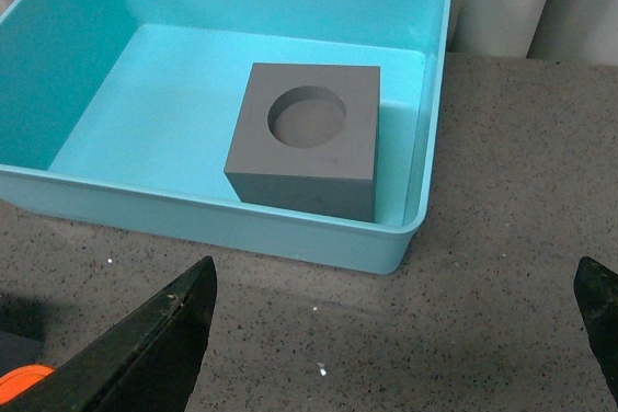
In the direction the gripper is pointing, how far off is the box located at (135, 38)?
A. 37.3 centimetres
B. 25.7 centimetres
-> A. 37.3 centimetres
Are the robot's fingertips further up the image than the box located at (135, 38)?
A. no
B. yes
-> A. no
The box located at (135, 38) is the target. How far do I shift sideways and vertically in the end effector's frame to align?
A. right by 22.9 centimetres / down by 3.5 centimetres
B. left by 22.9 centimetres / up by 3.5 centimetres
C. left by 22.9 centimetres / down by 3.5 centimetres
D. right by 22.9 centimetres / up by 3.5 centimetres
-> C. left by 22.9 centimetres / down by 3.5 centimetres
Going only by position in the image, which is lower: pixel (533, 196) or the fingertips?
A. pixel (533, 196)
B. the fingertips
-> B. the fingertips
